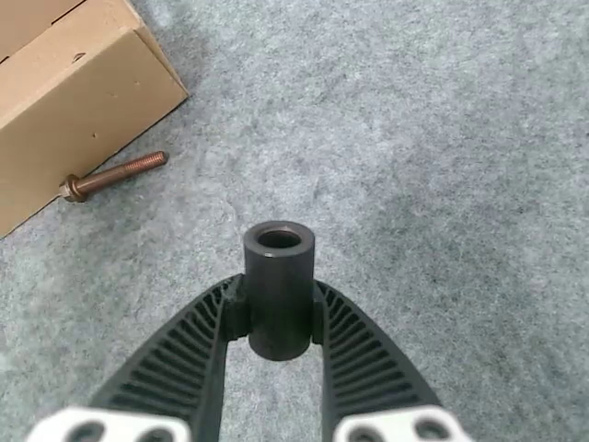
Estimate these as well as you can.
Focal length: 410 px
Query: How far does the black sleeve located at 278,267 lie from the point of view of this shot in cm? A rough figure will do. Tell me briefly.
Result: Approximately 11 cm.
Query: How far does the box located at 65,92 lie from the point of view of this shot in cm? A rough figure will do. Tell me briefly.
Result: Approximately 25 cm.
Query: How far does point 120,340 lie from the point of view of this shot in cm? A rough figure will do. Tell me briefly.
Result: Approximately 25 cm.
